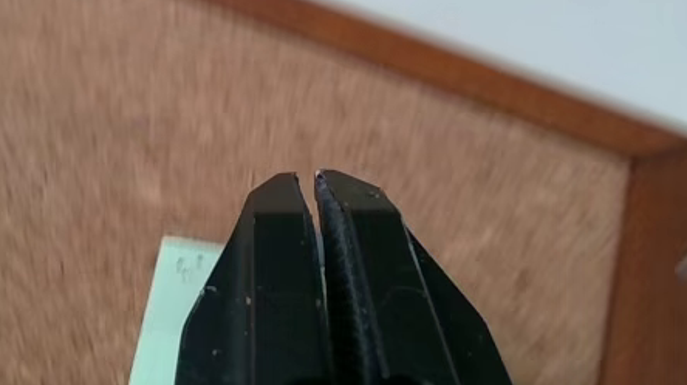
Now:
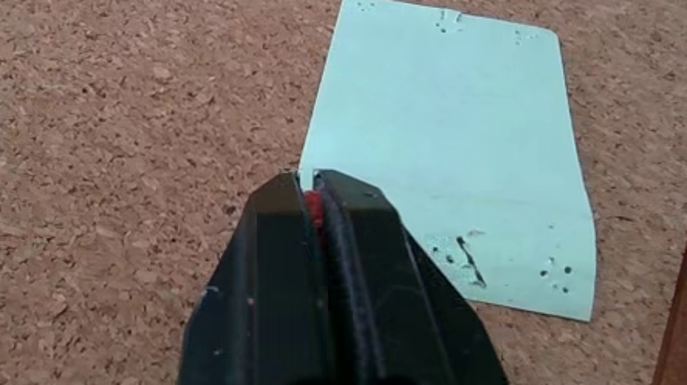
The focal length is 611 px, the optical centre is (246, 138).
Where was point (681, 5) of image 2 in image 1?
[553, 219]
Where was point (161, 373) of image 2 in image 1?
out of view
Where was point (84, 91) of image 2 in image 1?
out of view
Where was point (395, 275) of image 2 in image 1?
on the gripper
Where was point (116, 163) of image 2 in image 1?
out of view
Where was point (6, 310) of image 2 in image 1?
out of view
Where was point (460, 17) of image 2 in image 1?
hidden
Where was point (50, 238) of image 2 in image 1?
out of view
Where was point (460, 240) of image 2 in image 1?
out of view
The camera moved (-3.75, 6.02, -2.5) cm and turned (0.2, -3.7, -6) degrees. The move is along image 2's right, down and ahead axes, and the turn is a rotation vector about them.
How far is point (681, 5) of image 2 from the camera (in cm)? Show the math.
Match in image 1: (553, 219)
Lens distortion: small
With the camera's turn undone = (553, 219) rotated by (-0.2, 3.7, 6) degrees = (593, 259)
Parallax in y = 259 - 5 = 254 px
Pixels from centre = 259 - 138 = 121 px
Depth = (focal length × move down - pixels from centre × move ahead) / parallax = (611 × 6.02 - 121 × (-2.5)) / 254 = (3678.22 - (-302.5)) / 254 = 3980.72 / 254 = 15.7 cm
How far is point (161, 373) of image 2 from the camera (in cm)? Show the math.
Match in image 1: out of view, so can't triangulate
Depth by eye ≈ 8.8 cm
